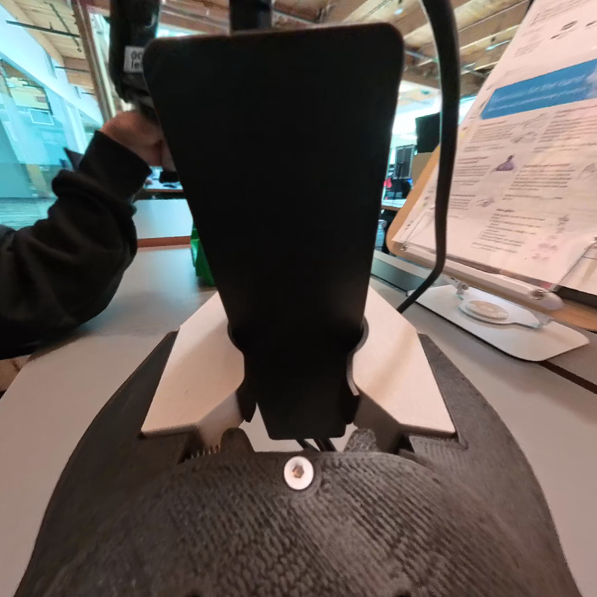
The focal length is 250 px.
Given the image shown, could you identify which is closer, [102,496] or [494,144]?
[102,496]

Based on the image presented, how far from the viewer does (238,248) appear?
0.07m

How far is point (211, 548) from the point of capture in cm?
4.1

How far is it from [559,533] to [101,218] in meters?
0.52

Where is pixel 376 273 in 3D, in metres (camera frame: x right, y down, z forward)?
(0.189, -0.060, 0.609)

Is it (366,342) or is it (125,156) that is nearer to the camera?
(366,342)

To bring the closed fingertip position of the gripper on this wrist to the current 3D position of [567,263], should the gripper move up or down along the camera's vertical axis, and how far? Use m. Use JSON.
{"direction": "up", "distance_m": 0.022}

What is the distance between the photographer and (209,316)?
0.10m

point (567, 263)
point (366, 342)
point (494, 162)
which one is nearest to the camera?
point (366, 342)

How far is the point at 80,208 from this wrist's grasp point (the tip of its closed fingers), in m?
0.33

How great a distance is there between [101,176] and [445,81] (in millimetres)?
392

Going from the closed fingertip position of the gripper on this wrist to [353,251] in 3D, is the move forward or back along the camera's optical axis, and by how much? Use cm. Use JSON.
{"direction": "back", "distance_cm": 8.3}

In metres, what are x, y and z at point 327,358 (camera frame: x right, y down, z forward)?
(0.011, 0.022, 0.095)

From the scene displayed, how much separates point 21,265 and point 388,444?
426mm

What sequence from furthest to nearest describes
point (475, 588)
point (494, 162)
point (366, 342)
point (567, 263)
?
point (494, 162) > point (567, 263) > point (366, 342) > point (475, 588)

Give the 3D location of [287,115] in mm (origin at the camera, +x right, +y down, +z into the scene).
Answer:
(-2, -38, 51)

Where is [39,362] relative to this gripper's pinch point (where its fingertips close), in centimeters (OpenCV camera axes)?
(-30.8, 9.0, 14.5)

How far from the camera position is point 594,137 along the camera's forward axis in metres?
0.28

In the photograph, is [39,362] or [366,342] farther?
[39,362]

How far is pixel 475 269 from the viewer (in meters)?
0.32

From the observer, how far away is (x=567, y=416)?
0.26m

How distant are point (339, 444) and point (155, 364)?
0.20 m

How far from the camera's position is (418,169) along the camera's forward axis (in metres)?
1.88

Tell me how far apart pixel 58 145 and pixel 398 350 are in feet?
22.56

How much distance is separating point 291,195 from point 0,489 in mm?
293

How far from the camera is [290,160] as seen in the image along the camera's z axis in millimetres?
56

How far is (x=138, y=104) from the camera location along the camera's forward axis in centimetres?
29.8
